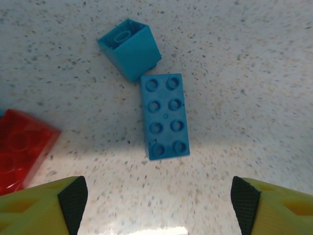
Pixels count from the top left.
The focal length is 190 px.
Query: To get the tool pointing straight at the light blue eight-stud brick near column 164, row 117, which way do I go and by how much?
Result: 0.4 cm to the right, then 0.8 cm up
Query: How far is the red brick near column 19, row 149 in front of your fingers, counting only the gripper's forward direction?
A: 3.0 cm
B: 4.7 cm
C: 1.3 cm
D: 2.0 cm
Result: A
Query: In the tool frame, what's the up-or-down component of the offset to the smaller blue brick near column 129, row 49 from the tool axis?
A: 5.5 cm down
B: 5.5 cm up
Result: B
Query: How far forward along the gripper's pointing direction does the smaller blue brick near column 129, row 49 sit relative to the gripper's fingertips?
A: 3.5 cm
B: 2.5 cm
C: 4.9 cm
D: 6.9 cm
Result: D
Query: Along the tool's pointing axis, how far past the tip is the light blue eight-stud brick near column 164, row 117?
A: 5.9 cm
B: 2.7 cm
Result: A
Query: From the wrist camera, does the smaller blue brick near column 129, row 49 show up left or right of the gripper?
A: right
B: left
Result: B
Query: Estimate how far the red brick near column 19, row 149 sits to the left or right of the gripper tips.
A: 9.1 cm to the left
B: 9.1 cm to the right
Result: A
